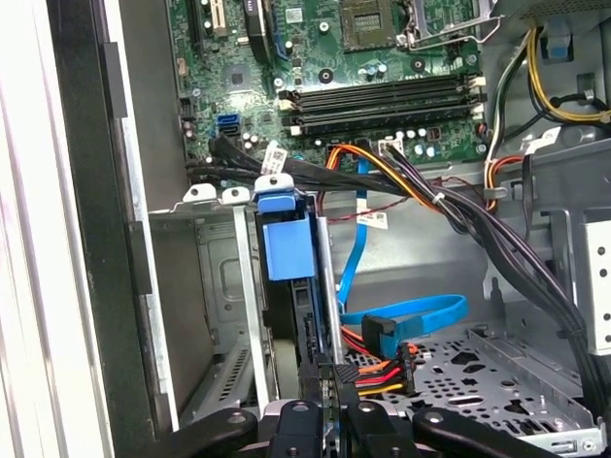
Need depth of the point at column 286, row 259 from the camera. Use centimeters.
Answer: 17.6 cm
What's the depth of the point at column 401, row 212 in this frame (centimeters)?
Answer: 33.5 cm
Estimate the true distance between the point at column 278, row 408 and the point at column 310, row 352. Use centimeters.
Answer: 6.5 cm
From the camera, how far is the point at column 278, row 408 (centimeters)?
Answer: 11.8 cm
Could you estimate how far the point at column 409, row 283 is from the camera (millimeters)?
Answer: 336 mm
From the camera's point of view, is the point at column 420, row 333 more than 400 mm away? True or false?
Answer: false
